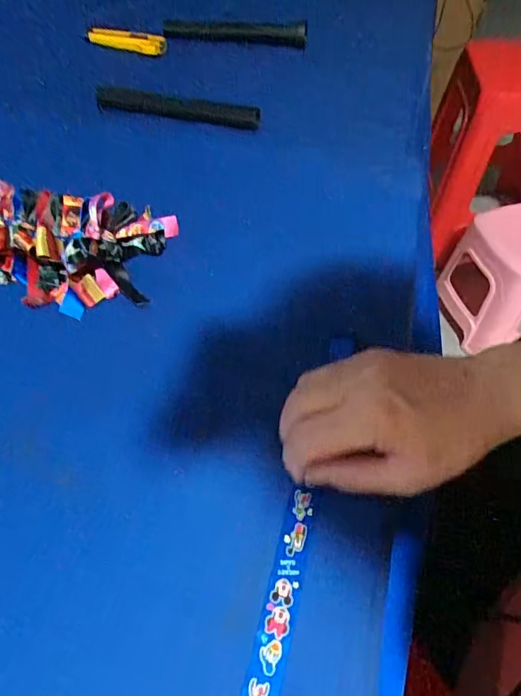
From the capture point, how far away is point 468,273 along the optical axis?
3.953 feet

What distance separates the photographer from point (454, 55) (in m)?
1.380

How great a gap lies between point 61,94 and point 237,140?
0.243 metres

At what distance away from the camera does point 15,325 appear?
1.423ft

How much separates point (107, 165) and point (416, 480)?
0.625 m

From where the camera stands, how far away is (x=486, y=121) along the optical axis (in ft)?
3.889

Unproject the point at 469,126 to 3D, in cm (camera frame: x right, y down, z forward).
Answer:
(52.0, -54.8, 120.9)

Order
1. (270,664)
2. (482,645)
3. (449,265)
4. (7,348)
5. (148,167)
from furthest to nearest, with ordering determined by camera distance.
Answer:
1. (449,265)
2. (148,167)
3. (7,348)
4. (482,645)
5. (270,664)

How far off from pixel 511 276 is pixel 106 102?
880 mm

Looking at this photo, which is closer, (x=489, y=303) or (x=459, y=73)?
(x=459, y=73)

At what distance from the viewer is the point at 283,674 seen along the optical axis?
271 mm

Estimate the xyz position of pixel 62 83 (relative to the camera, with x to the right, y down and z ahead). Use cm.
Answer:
(-25.4, -33.9, 62.3)

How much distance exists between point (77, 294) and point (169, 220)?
11.8 centimetres

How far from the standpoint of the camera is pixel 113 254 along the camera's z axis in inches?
17.57

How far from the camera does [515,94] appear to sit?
1.070 m

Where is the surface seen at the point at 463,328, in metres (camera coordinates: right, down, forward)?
(0.531, -0.052, 1.273)

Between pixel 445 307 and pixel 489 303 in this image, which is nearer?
pixel 489 303

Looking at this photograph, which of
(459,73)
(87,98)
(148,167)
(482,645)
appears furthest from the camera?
(459,73)

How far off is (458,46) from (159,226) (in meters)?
1.271

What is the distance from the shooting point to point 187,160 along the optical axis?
666 millimetres

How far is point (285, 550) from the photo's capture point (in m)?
0.310

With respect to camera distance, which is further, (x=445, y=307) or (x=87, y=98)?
(x=445, y=307)

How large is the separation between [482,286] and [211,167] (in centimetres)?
77.7
